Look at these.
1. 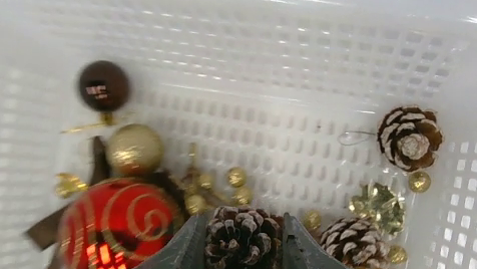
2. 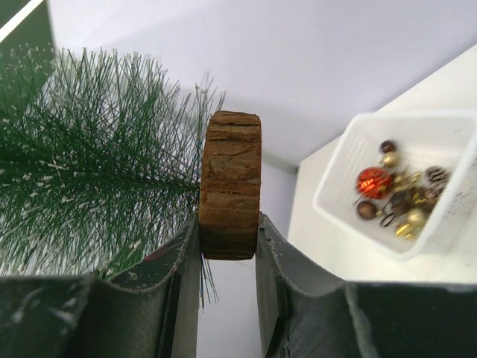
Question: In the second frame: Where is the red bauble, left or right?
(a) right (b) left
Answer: a

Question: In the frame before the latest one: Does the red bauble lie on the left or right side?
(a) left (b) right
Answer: a

